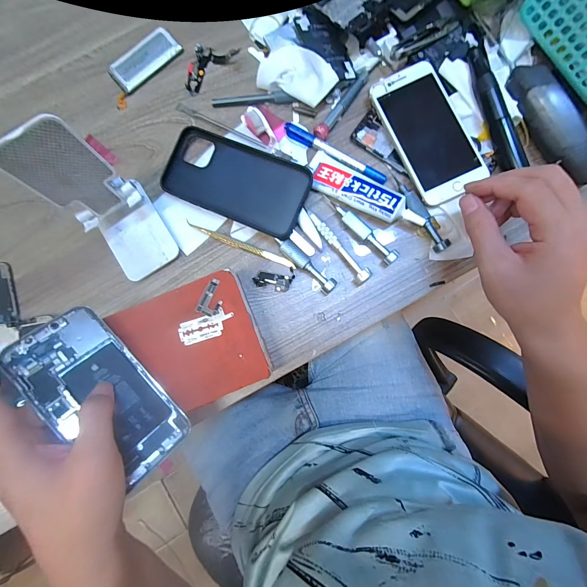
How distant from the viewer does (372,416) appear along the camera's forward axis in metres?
0.424

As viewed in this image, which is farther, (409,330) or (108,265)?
(409,330)

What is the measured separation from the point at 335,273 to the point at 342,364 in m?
0.201

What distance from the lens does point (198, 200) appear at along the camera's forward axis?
0.331 metres

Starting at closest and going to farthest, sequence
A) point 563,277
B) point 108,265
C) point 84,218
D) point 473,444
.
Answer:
point 563,277
point 84,218
point 108,265
point 473,444

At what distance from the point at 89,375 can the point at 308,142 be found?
32.5 centimetres

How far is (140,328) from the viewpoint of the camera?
11.32 inches

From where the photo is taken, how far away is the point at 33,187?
249 mm

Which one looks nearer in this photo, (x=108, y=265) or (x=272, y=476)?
(x=108, y=265)

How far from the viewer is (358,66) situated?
0.339 m

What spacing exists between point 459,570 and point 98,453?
26.5 cm

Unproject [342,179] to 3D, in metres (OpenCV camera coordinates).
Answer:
(0.053, -0.125, 0.315)

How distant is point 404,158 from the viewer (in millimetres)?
320

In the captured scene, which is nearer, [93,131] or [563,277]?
[563,277]

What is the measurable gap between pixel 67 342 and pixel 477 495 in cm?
43.4

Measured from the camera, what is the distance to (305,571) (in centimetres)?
23.9

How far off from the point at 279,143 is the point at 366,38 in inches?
6.36

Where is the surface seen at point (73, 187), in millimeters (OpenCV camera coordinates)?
(-203, -98, 267)

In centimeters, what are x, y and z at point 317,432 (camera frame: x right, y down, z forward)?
(3.3, 19.4, 40.1)

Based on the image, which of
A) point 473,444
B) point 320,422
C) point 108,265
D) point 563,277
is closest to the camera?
point 563,277

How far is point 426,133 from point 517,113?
0.100 metres

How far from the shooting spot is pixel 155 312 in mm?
288

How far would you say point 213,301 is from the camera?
283 millimetres
